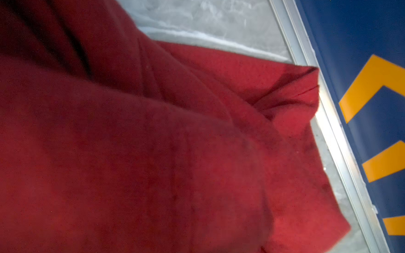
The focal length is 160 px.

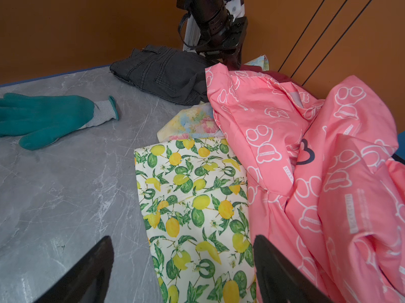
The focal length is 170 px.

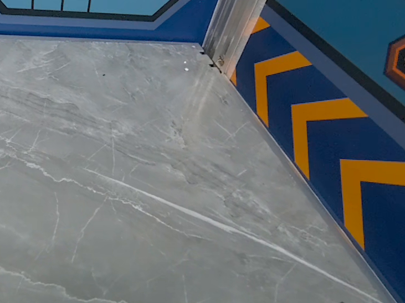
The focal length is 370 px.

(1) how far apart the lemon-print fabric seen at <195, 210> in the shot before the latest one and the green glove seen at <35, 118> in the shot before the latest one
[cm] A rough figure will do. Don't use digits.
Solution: Thirty-two centimetres
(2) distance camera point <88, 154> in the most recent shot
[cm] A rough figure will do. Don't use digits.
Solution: Thirty-one centimetres
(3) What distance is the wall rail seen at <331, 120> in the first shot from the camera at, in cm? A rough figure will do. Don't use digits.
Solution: Twenty centimetres
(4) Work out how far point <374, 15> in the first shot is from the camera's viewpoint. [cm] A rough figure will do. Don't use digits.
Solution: Thirteen centimetres
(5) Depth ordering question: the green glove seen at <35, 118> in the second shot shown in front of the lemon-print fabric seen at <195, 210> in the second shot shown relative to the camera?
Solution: No
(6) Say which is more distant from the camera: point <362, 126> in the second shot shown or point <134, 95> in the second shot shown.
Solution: Point <134, 95> in the second shot shown
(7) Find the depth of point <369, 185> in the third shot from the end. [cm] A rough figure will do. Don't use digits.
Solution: Twenty-one centimetres
